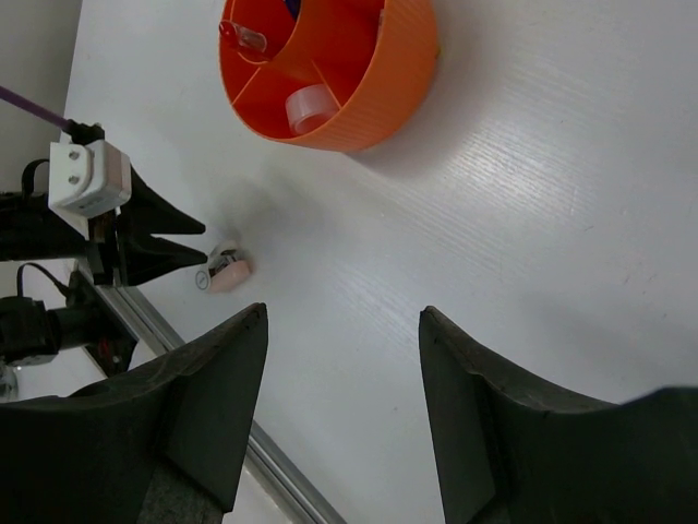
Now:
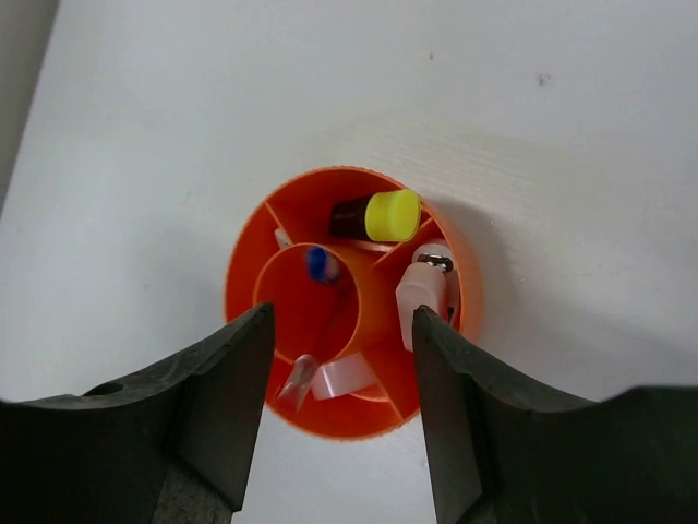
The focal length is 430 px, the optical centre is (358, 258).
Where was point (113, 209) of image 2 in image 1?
[158, 26]
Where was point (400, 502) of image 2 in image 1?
[363, 246]
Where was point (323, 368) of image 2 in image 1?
[291, 99]
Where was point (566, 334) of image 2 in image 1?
[506, 82]
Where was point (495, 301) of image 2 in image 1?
[451, 60]
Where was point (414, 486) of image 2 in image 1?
[374, 231]
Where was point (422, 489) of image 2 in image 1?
[380, 233]
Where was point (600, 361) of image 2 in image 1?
[531, 103]
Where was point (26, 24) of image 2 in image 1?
out of view
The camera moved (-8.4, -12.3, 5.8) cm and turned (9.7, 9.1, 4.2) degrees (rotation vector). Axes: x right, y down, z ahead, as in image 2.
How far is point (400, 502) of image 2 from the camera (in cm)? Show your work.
Match in image 1: (363, 246)
Lens distortion: small
Corrected for the turn = (363, 246) rotated by (-9.7, -9.1, -4.2) degrees = (296, 322)
Parallax in y = 322 - 502 = -180 px
Pixels from centre = 322 - 258 = 64 px
Depth = (focal length × move down - pixels from centre × move ahead) / parallax = (430 × (-12.3) - 64 × 5.8) / (-180) = (-5289 - 371.2) / (-180) = -5660.2 / (-180) = 31.4 cm
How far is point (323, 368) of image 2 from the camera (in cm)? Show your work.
Match in image 1: (291, 99)
Lens distortion: small
Corrected for the turn = (291, 99) rotated by (-9.7, -9.1, -4.2) degrees = (214, 181)
Parallax in y = 181 - 368 = -187 px
Pixels from centre = 181 - 258 = -77 px
Depth = (focal length × move down - pixels from centre × move ahead) / parallax = (430 × (-12.3) - (-77) × 5.8) / (-187) = (-5289 - (-446.6)) / (-187) = -4842.4 / (-187) = 25.9 cm
